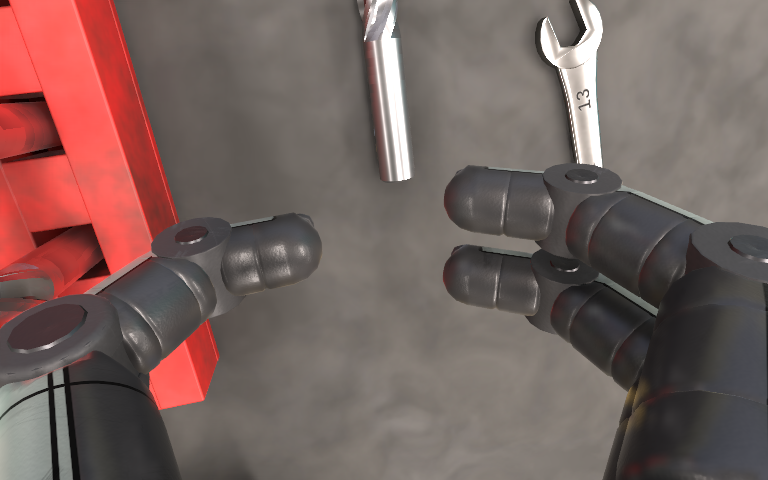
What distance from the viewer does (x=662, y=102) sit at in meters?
0.217

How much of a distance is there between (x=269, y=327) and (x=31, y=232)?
0.106 m

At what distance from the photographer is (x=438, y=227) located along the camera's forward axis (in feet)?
0.720

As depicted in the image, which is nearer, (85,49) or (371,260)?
(85,49)

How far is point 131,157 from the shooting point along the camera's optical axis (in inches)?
6.25

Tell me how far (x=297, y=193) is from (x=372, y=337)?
8.7 centimetres

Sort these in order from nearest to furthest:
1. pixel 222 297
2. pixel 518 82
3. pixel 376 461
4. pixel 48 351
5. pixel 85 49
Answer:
1. pixel 48 351
2. pixel 222 297
3. pixel 85 49
4. pixel 518 82
5. pixel 376 461

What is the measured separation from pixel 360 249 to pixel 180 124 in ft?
0.318

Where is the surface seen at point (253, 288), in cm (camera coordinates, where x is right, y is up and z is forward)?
(-3.2, -1.2, 10.6)

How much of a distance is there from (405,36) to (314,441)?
8.55 inches

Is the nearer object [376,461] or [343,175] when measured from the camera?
[343,175]

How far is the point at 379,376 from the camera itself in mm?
243

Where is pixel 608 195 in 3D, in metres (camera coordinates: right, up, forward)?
(0.045, 0.009, 0.088)

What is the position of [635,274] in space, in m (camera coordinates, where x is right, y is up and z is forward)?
(0.045, -0.006, 0.079)

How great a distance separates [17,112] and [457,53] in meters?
0.163

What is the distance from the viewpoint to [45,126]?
146 millimetres

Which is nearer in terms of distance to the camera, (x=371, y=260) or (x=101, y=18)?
(x=101, y=18)

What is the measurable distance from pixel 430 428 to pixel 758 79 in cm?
25.5

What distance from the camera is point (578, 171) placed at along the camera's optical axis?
0.314ft

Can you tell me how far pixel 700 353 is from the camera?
5.2cm

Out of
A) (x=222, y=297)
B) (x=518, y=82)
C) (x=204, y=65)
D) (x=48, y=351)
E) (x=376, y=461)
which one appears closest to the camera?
(x=48, y=351)

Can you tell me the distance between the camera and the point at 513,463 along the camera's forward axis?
11.04 inches

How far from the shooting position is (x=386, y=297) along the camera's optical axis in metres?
0.227
